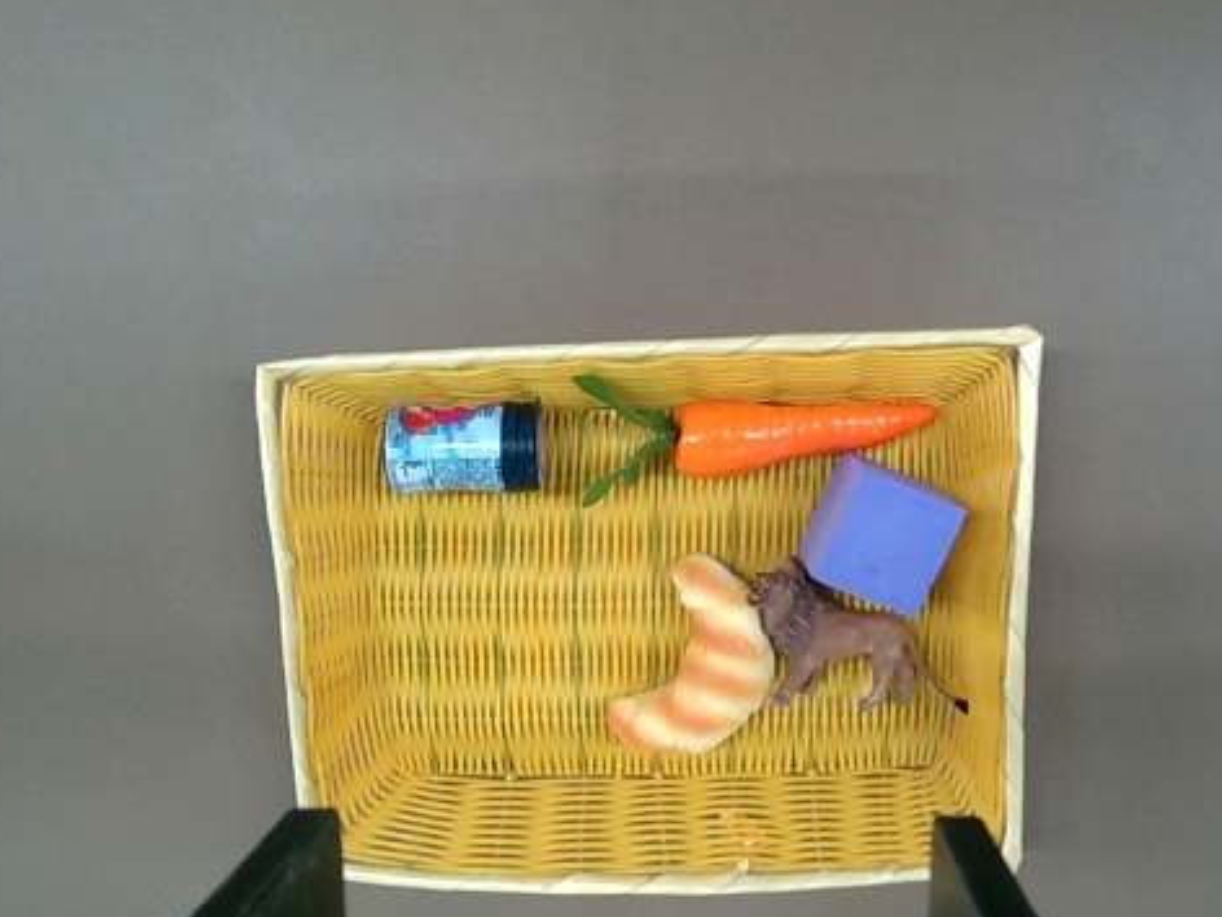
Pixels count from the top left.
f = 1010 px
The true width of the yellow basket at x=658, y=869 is 0.38m.
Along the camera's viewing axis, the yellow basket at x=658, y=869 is 0.54m out.
